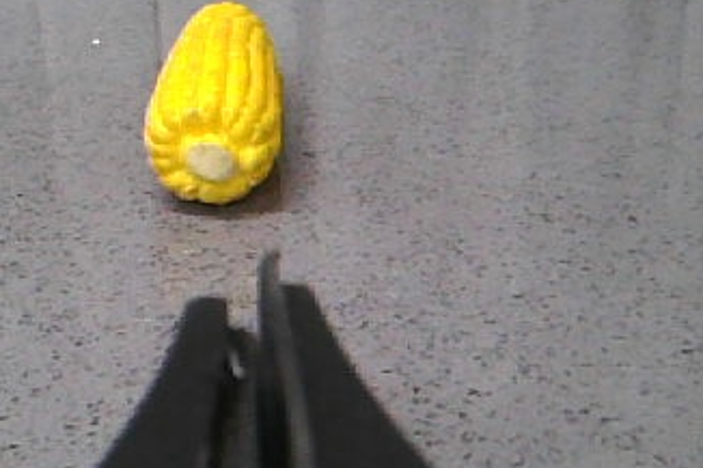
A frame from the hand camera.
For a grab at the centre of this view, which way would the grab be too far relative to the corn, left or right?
right

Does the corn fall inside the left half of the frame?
yes

